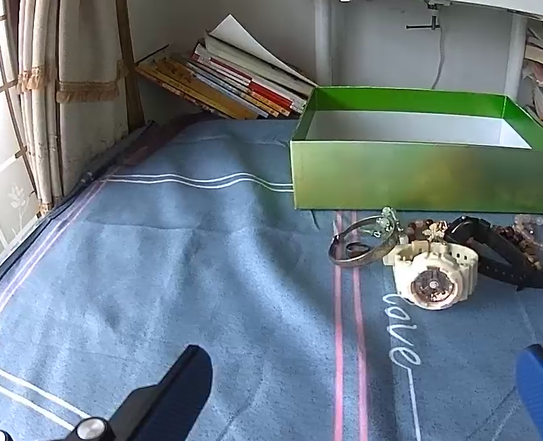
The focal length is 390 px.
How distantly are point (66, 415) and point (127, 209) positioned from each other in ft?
0.85

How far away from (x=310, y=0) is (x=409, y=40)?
199mm

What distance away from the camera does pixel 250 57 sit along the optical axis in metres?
0.57

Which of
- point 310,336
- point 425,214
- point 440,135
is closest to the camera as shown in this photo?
point 310,336

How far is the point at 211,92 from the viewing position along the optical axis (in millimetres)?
620

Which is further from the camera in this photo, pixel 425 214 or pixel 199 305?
pixel 425 214

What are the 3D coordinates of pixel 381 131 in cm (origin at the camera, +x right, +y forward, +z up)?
(14.5, 50.8, 12.2)

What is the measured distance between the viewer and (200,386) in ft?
0.34

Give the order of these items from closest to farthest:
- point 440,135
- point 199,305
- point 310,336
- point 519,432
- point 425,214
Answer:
point 519,432, point 310,336, point 199,305, point 425,214, point 440,135

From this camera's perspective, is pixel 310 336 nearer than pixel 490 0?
Yes

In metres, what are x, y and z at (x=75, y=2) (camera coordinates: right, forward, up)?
(-0.257, 0.386, 0.262)

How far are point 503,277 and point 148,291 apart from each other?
11.28 inches

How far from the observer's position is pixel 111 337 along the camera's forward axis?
0.898ft

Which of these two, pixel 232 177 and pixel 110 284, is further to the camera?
pixel 232 177

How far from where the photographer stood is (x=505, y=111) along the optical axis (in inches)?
18.12

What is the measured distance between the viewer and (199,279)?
318 mm

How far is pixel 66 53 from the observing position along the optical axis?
0.40 metres

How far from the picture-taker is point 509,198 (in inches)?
13.10

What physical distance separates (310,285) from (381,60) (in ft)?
1.79

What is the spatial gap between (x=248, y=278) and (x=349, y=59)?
537 mm

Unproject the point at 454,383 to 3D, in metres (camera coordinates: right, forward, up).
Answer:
(0.107, 0.203, -0.099)

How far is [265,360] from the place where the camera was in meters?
0.24

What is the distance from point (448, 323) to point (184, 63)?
559 millimetres
